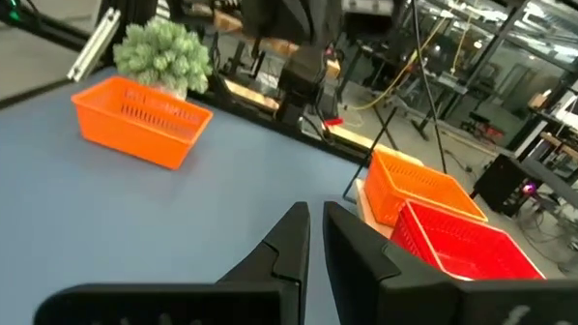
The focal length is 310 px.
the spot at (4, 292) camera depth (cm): 23
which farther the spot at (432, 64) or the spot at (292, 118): spot at (432, 64)
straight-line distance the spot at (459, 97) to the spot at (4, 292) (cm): 463
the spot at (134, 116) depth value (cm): 48
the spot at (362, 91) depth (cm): 406
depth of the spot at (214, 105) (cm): 63
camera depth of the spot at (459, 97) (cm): 405
